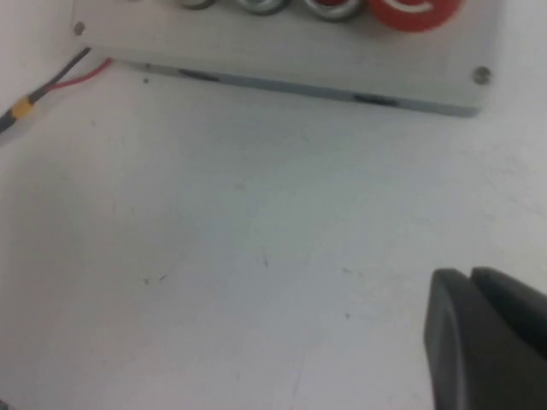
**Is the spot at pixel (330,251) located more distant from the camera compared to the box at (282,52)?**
Yep

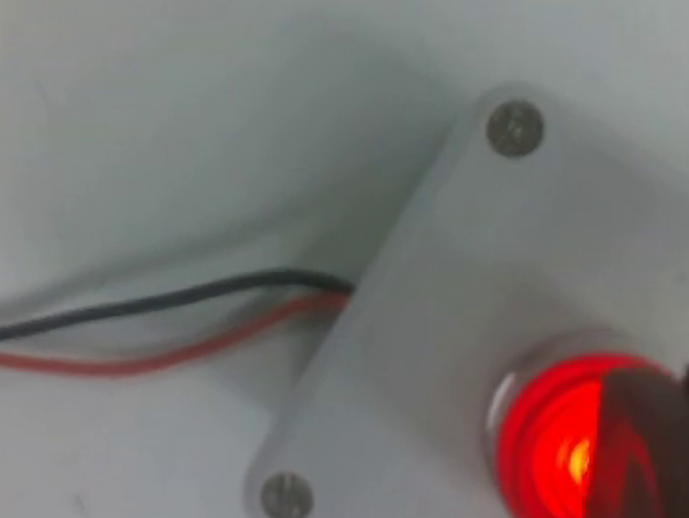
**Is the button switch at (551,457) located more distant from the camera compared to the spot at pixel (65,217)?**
Nope

